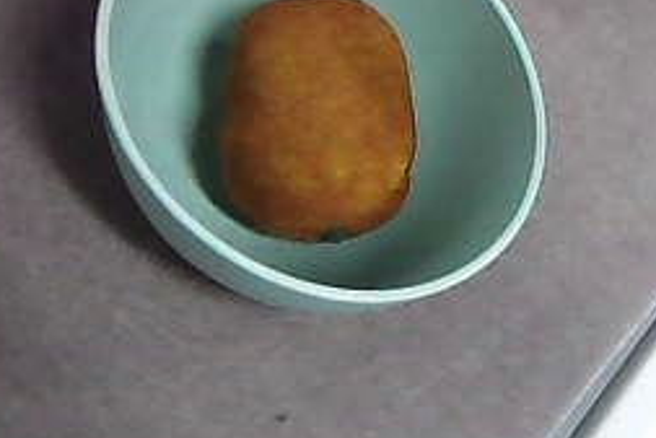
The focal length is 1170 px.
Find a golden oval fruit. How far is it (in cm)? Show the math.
Location: (317, 115)
Opposite edges: (221, 116), (413, 116)
Apparent size = 413 - 221 = 192 px
Physical size ~ 5.2 cm
Distance from the camera = focal length * physical size / apparent size = 1170 * 5.2 / 192 = 31.7 cm
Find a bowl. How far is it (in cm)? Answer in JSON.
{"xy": [151, 86], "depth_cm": 33.0}
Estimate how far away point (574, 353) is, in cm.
37.6
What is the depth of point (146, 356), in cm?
31.6
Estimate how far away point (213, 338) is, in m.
0.327
